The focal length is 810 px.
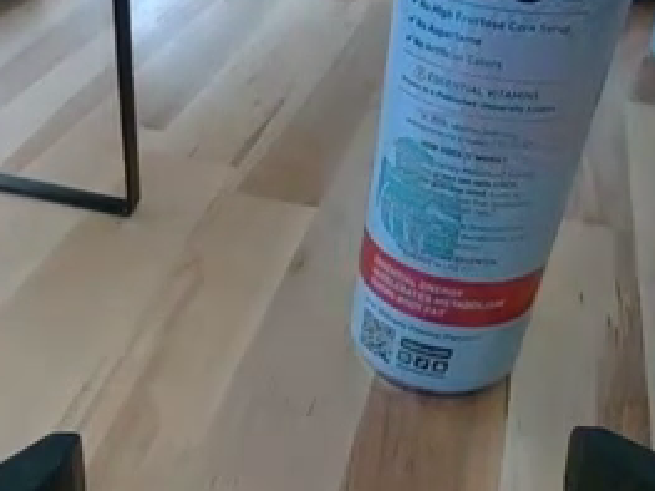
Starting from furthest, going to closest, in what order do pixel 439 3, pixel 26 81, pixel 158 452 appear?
pixel 26 81 → pixel 158 452 → pixel 439 3

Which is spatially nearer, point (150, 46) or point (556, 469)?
point (556, 469)

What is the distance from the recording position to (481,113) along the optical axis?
20.8 cm

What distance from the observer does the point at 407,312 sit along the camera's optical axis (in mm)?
249

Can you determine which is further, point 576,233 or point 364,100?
point 364,100

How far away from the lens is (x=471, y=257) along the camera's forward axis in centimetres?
23.2

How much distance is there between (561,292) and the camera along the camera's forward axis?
31.9cm

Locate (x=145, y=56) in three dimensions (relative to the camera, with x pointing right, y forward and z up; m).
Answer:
(-0.108, 0.480, 0.110)

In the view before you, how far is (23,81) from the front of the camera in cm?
44.1

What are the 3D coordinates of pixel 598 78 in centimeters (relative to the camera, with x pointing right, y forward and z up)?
(6.7, 21.3, 4.1)

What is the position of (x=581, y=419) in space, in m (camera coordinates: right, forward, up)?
(0.081, 0.262, -0.056)

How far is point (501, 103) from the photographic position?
206 millimetres

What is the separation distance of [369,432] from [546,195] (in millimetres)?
87

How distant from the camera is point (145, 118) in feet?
1.36

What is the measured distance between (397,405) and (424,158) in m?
0.08

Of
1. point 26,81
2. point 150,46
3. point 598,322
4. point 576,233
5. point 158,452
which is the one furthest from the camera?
point 150,46

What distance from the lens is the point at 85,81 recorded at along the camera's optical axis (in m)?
0.45

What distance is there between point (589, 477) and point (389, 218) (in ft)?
0.48

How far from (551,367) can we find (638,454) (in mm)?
191

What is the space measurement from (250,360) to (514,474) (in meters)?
0.09

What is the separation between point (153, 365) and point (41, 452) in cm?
17.4

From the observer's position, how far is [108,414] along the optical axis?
24.3 centimetres

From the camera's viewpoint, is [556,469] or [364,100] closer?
[556,469]
